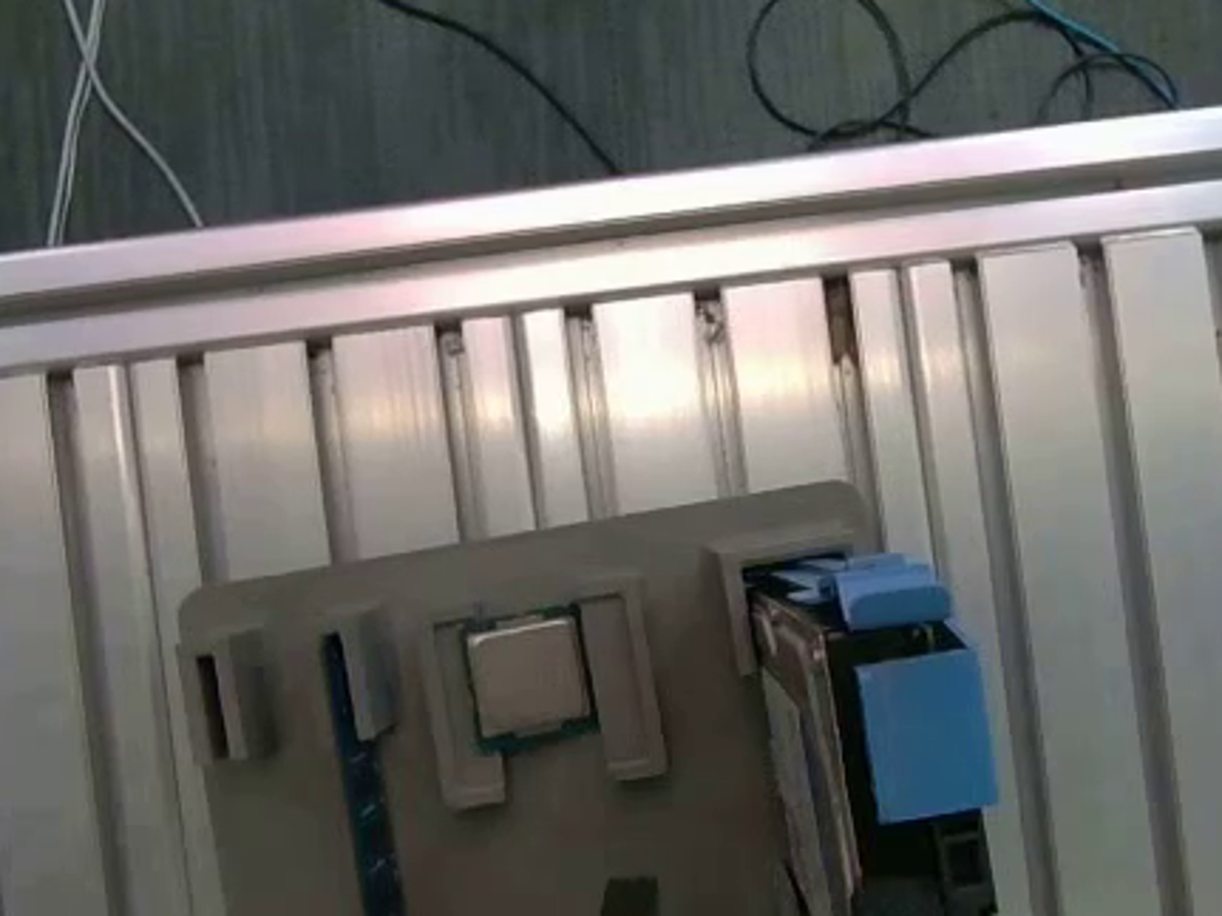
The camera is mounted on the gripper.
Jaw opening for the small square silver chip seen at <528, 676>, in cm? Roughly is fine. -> Roughly 3 cm.
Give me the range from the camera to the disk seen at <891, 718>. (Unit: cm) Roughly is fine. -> Roughly 18 cm.
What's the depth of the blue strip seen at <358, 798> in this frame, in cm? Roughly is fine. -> Roughly 31 cm.
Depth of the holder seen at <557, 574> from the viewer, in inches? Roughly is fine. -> Roughly 13 in.
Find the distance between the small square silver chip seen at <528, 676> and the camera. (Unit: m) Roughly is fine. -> Roughly 0.32 m.
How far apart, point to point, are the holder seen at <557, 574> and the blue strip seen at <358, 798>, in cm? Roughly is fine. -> Roughly 8 cm.
